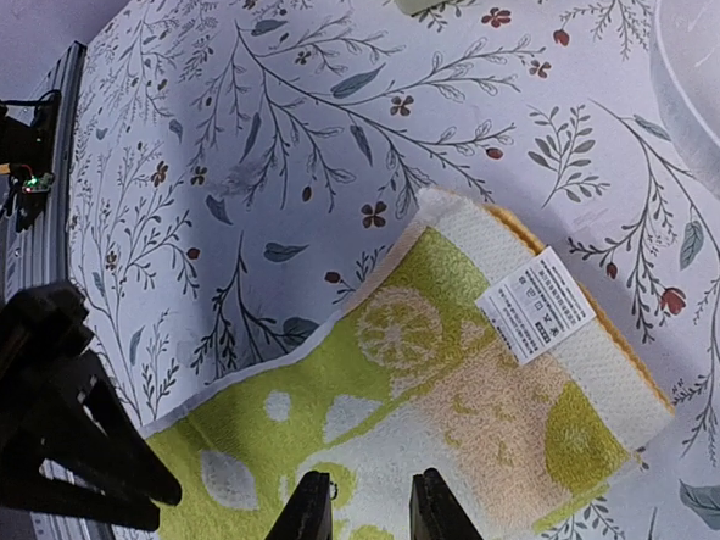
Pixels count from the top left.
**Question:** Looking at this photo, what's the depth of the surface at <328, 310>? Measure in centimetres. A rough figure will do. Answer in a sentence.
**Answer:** The camera is separated from the surface at <328, 310> by 20 centimetres.

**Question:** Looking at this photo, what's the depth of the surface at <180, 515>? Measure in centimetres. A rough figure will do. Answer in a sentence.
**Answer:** The camera is separated from the surface at <180, 515> by 18 centimetres.

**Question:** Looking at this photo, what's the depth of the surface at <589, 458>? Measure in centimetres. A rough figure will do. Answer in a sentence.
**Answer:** The camera is separated from the surface at <589, 458> by 12 centimetres.

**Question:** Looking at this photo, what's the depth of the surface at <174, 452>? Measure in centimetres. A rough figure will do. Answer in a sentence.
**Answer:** The camera is separated from the surface at <174, 452> by 19 centimetres.

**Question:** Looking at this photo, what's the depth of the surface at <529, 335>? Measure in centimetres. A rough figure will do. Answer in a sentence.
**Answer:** The camera is separated from the surface at <529, 335> by 14 centimetres.

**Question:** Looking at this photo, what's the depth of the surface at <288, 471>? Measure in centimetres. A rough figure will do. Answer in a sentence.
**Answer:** The camera is separated from the surface at <288, 471> by 17 centimetres.

